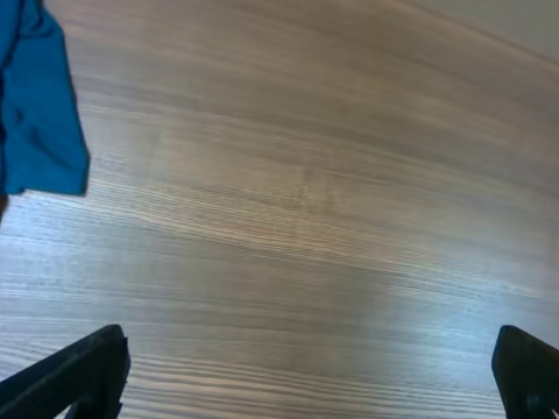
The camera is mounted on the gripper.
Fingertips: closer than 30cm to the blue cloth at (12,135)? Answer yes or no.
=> No.
